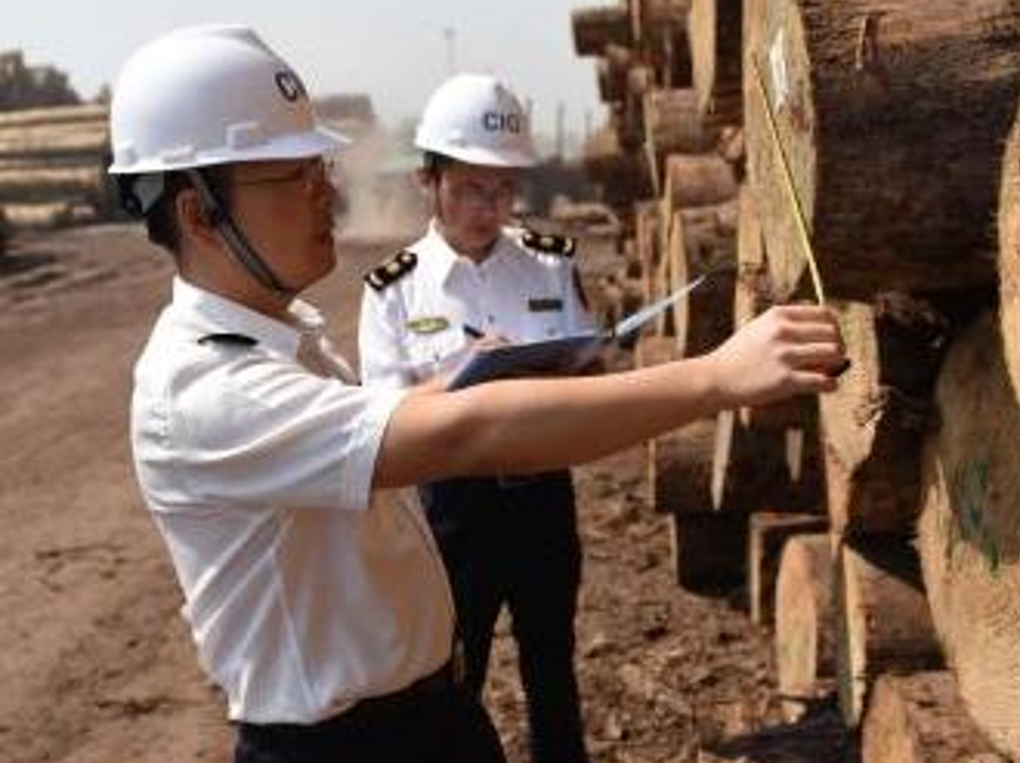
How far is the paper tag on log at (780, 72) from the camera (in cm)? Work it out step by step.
Edges: (775, 32), (782, 104)
Physical size ≈ 11.0 cm
Size in the image = √((782 − 775)² + (104 − 32)²) = 72 px
Focal length ≈ 1450 px
Distance = focal length × physical size ÷ size in the image = 1450 × 11.0 ÷ 72 = 221.5 cm
